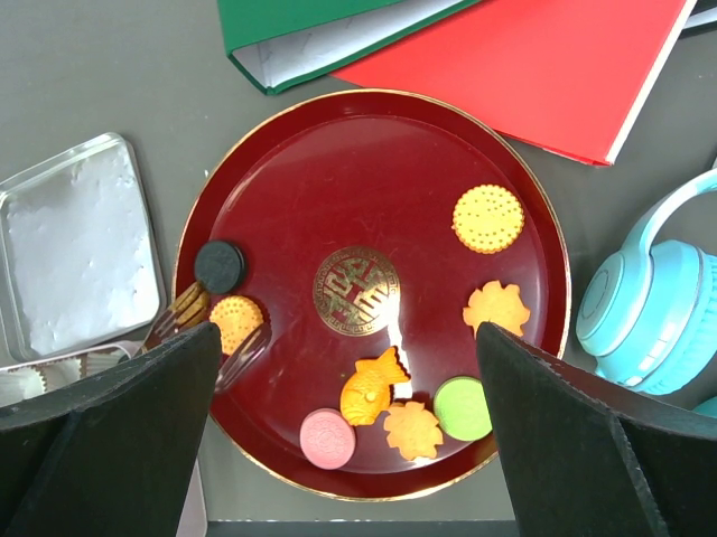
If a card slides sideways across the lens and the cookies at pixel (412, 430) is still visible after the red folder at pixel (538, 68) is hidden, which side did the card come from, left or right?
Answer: right
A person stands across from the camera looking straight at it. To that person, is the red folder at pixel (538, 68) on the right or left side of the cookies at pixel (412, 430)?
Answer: left
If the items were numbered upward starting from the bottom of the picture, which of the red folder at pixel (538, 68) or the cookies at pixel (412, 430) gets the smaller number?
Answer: the cookies
